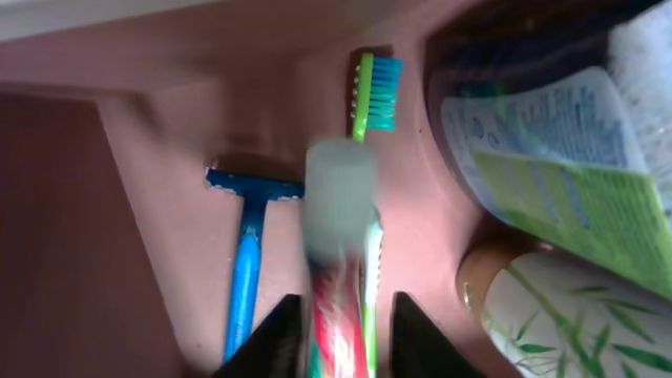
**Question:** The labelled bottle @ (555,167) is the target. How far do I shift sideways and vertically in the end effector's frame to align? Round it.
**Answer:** Shift 6 cm right and 4 cm up.

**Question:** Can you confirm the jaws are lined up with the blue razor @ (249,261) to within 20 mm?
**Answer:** no

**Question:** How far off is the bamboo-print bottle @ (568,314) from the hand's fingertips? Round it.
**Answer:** I'd put it at 8 cm.

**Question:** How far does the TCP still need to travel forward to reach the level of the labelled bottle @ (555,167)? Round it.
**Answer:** Still 1 cm.

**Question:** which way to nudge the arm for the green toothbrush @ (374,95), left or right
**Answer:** right

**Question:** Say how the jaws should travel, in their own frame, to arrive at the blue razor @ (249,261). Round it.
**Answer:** Shift 4 cm left, 2 cm down and 5 cm forward.

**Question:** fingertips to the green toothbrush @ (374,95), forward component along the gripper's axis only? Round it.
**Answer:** 7 cm ahead.

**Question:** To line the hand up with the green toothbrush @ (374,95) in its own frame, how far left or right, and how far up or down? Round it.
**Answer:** You'd move 2 cm right and 5 cm up.

